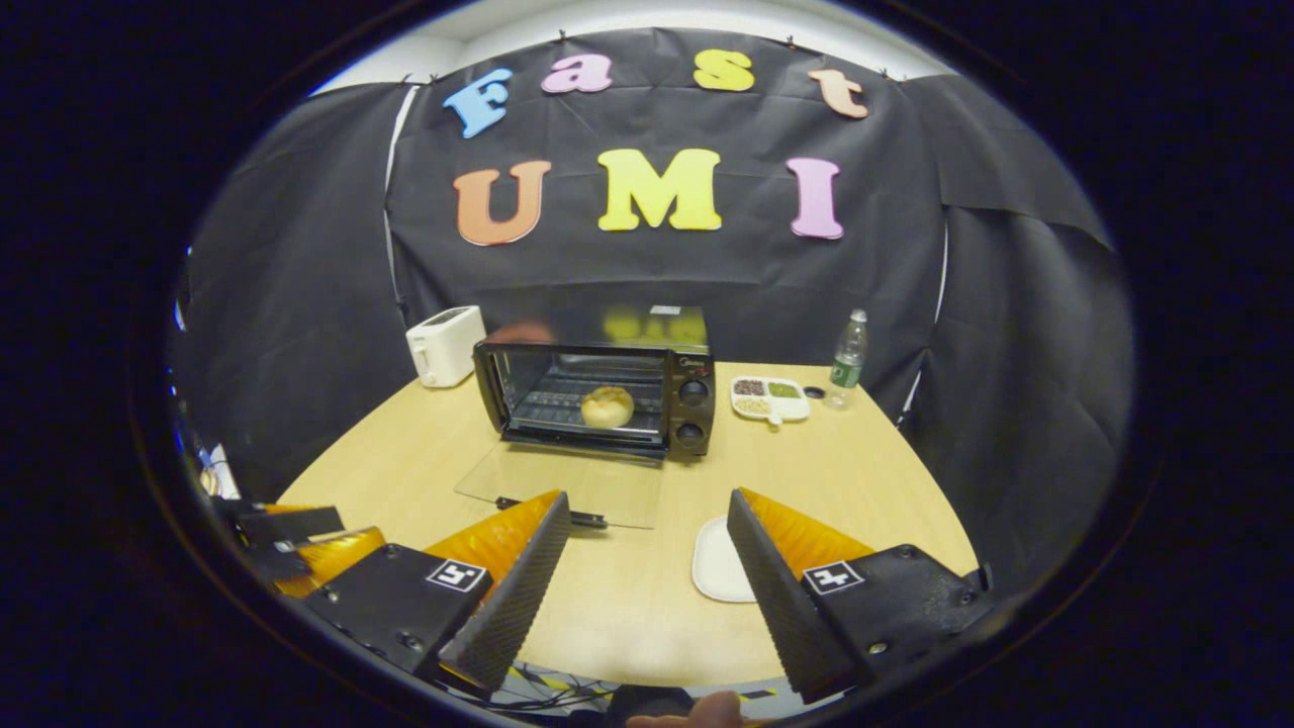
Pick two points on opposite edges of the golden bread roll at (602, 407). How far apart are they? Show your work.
Actual size: about 8.5 cm
Opposite edges: (581, 407), (633, 407)
Size in the image = 633 - 581 = 52 px
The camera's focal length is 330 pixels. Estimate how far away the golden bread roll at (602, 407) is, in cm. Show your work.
Depth = focal length * actual size / size in the image = 330 * 8.5 / 52 = 53.9 cm
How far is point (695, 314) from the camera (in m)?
0.585
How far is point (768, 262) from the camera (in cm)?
85.5
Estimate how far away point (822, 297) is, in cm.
85.9
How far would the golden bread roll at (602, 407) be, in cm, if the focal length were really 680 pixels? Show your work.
Depth = focal length * actual size / size in the image = 680 * 8.5 / 52 = 111.2 cm
